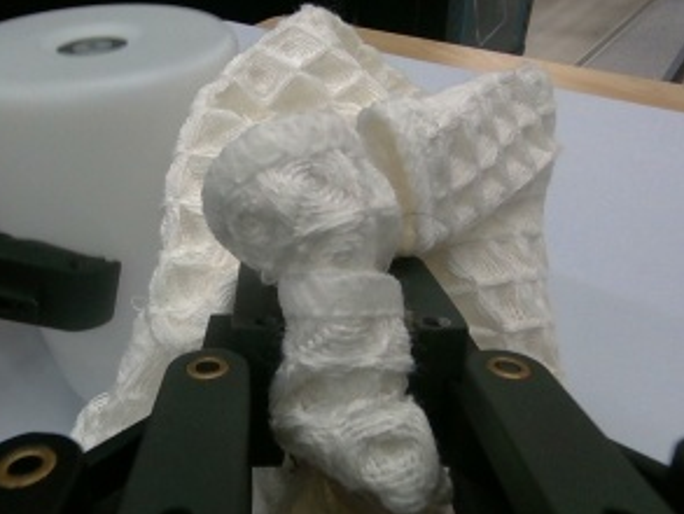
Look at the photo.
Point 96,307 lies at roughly 13.6 cm from the camera.
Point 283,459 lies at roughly 7.7 cm from the camera.
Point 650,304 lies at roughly 23.5 cm from the camera.
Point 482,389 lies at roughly 6.9 cm from the camera.
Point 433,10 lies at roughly 139.3 cm from the camera.
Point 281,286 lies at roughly 7.4 cm from the camera.
